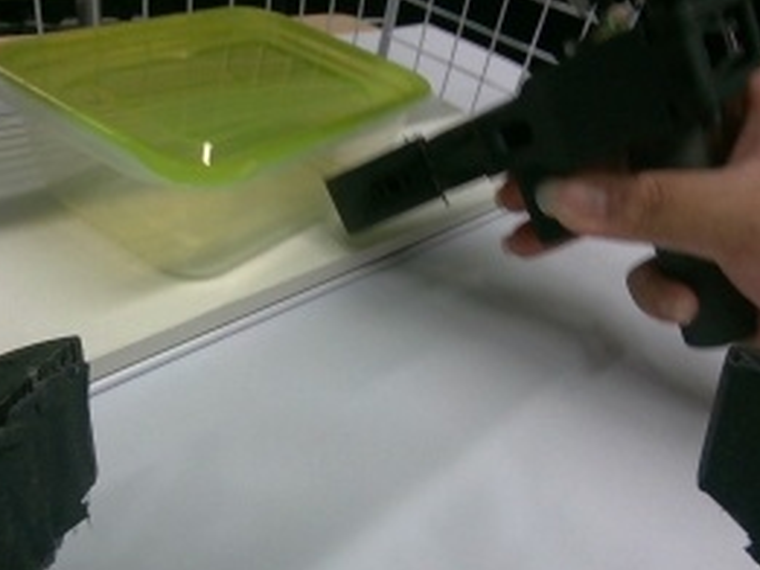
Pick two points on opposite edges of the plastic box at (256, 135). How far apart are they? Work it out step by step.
Real span ≈ 13.7 cm
Edge pixels: (44, 168), (404, 112)
Span in pixels = √((404 − 44)² + (168 − 112)²) = 364 px
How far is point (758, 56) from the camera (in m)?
0.170
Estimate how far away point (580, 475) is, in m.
0.208
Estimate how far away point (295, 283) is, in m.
0.240
